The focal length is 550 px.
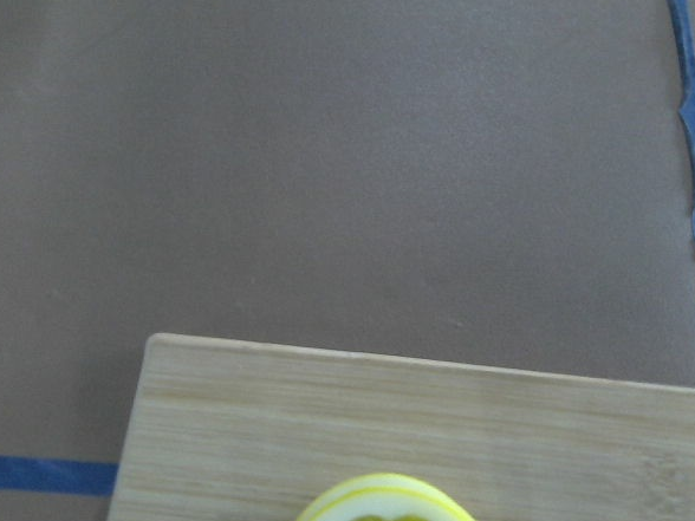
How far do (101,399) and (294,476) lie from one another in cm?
7.4

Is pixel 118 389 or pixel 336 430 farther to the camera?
pixel 118 389

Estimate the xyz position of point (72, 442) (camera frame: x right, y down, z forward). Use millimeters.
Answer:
(-91, 60, 180)

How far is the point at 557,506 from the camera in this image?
0.154 meters

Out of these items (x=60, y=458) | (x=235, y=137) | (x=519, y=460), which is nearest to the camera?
(x=519, y=460)

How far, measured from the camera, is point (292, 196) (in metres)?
0.204

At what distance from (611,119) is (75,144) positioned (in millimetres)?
207

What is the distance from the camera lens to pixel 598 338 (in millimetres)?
186

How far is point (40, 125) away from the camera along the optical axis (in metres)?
0.215

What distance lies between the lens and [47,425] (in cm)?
18.1

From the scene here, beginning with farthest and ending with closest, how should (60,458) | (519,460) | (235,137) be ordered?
(235,137)
(60,458)
(519,460)

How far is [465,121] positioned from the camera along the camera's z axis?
0.211m

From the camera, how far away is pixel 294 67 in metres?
0.220

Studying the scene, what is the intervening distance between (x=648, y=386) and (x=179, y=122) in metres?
0.188

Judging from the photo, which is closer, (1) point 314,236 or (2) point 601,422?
(2) point 601,422

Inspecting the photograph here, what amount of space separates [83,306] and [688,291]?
8.35 inches

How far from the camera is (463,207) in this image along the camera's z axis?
0.659ft

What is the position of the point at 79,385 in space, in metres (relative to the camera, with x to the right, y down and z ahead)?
(-0.091, 0.043, 0.185)

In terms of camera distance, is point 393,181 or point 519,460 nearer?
point 519,460

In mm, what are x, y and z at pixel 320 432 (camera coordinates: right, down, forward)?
(-8, 51, 161)

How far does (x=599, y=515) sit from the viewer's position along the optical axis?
0.503 ft

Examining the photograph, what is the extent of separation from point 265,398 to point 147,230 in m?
0.081

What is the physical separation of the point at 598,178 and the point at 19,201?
21.7cm
